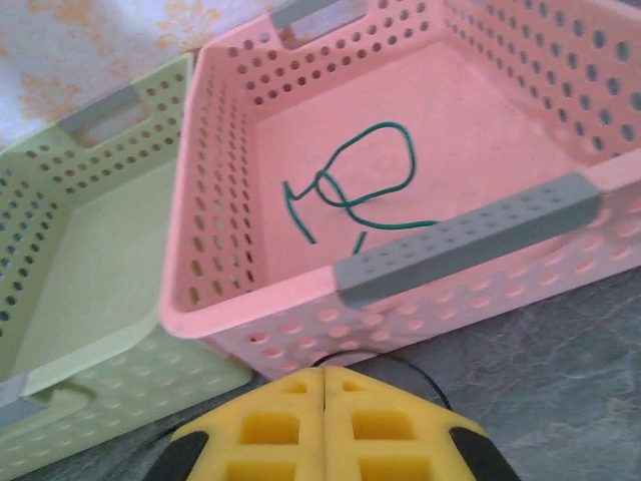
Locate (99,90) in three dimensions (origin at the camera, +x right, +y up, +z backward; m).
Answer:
(-0.206, 0.134, -0.355)

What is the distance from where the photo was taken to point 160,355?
160 mm

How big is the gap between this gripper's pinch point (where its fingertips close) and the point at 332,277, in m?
0.037

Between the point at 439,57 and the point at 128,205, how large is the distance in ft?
1.028

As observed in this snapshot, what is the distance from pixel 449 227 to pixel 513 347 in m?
0.087

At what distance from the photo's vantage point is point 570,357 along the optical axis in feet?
0.529

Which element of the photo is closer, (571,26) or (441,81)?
(571,26)

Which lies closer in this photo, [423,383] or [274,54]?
[423,383]

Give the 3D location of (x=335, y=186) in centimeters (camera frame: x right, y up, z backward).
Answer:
(0.7, 3.6, -27.8)

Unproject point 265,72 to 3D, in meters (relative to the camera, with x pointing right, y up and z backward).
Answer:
(-0.052, 0.147, -0.348)

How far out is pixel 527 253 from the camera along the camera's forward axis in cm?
14.0

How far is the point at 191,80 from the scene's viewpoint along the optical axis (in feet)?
0.992

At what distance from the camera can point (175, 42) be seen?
13.45 inches

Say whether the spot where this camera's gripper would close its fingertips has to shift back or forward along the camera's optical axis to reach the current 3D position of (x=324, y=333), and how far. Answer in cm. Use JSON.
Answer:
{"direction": "forward", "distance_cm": 6.3}

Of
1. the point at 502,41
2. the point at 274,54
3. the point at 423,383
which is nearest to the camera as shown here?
the point at 423,383

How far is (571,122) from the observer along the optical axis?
0.209m

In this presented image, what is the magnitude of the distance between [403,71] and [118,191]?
11.89 inches

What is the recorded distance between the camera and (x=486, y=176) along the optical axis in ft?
0.766

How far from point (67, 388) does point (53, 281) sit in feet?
0.734

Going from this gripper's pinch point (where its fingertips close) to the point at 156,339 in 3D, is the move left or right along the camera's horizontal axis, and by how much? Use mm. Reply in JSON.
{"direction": "left", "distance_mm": 64}

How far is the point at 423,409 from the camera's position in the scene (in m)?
0.070

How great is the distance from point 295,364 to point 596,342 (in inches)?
5.02

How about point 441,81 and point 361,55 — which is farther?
point 361,55

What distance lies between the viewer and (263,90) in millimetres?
357

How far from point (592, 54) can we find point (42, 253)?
1.408 feet

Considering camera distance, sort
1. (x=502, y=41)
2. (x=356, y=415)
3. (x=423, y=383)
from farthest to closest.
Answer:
(x=502, y=41) > (x=423, y=383) > (x=356, y=415)

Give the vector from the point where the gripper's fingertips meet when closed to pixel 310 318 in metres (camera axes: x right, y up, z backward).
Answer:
(-0.005, 0.005, -0.052)
